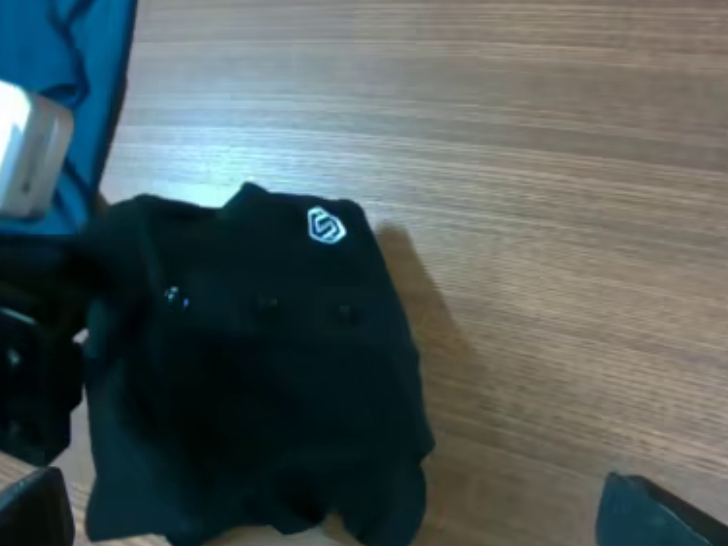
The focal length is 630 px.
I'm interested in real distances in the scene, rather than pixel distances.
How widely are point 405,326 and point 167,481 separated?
132 millimetres

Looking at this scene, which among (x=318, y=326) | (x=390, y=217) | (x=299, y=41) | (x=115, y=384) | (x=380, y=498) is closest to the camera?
(x=115, y=384)

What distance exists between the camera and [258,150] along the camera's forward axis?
42.3 centimetres

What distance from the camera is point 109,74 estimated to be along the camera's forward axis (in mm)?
469

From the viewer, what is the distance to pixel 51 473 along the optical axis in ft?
0.283

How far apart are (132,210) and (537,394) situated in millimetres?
227

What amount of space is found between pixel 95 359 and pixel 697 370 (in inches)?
11.28

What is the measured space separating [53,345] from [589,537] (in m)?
0.268

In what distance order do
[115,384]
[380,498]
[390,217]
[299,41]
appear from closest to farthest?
[115,384]
[380,498]
[390,217]
[299,41]

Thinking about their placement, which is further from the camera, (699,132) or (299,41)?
(299,41)

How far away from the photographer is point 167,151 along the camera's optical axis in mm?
448

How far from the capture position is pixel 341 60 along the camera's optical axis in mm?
415

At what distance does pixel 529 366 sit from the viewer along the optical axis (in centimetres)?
34.3

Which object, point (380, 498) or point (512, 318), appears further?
point (512, 318)

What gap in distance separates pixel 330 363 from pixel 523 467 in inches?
4.94

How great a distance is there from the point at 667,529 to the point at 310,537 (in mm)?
318

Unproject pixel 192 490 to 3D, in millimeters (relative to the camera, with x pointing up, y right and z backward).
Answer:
(-96, -76, -275)

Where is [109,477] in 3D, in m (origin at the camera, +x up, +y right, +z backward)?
(-0.092, -0.115, -0.279)

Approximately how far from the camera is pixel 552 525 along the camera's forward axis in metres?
0.325

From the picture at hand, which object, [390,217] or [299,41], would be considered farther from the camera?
[299,41]

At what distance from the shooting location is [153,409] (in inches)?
10.48

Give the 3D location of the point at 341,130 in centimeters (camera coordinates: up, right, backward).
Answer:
(9.2, -1.5, -40.5)

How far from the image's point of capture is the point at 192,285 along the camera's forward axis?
0.900 ft
